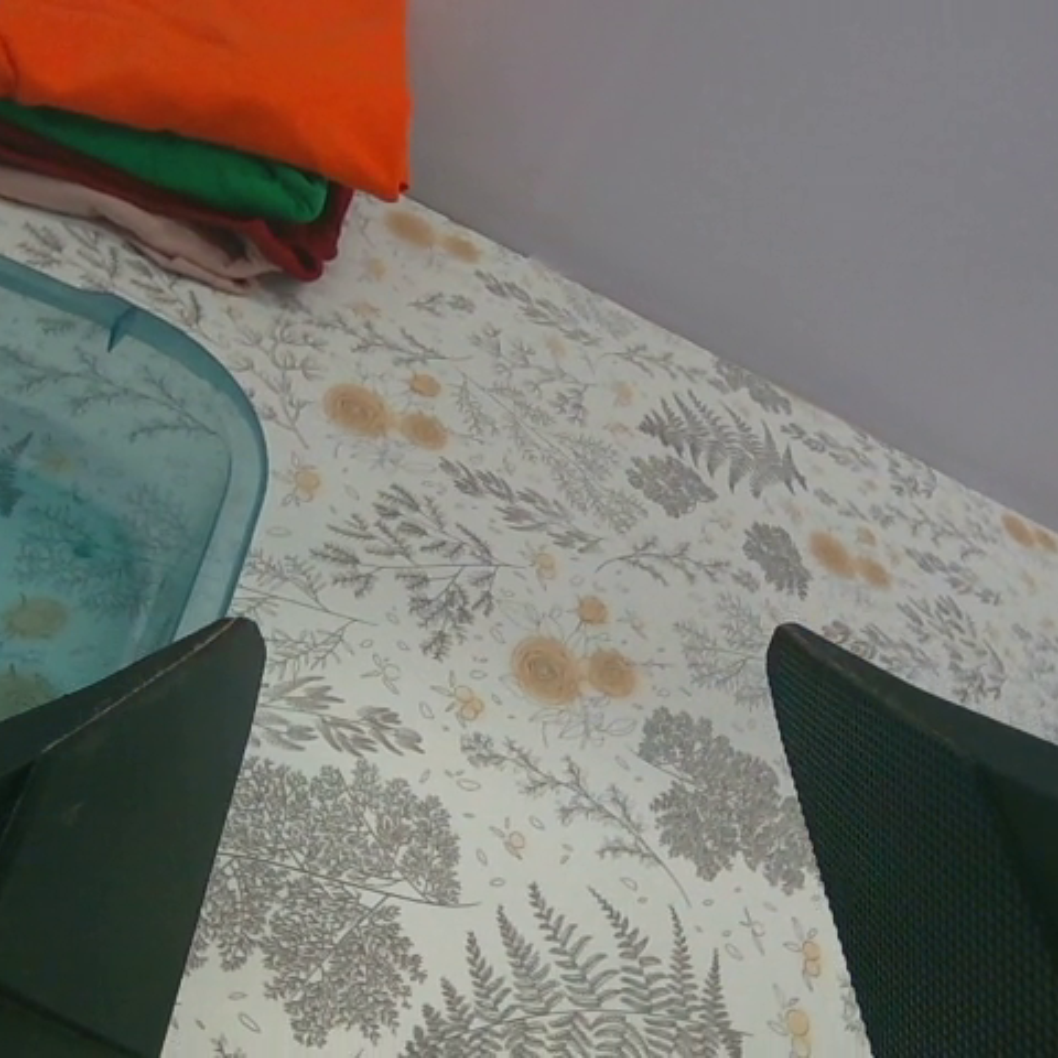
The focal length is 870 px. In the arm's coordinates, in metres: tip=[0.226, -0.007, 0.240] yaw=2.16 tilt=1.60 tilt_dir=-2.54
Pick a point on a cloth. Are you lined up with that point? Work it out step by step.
Cloth: at (296, 82)
Where the gripper would land if lowered vertically: (212, 967)
Offset right in the image ≈ -0.079 m (as if seen from straight overhead; perspective puts the point's pixel right of the landing spot)
Offset up in the image ≈ 0.404 m
Image right, in the arm's axes = (cos(yaw), sin(yaw)) = (cos(2.16), sin(2.16)) = (-0.556, 0.831)
Image up, in the arm's axes = (-sin(yaw), cos(yaw)) = (-0.831, -0.556)
Move = offset right * image right + offset up * image up = -0.079 * (-0.556, 0.831) + 0.404 * (-0.831, -0.556) = (-0.292, -0.290) m
Goal = tip + move = (0.226, -0.007) + (-0.292, -0.290) = (-0.066, -0.297) m
Distance to move = sqrt((-0.292)^2 + (-0.290)^2) = 0.412 m
Lined up (within 0.02 m)? 0.412 >= 0.02, so no
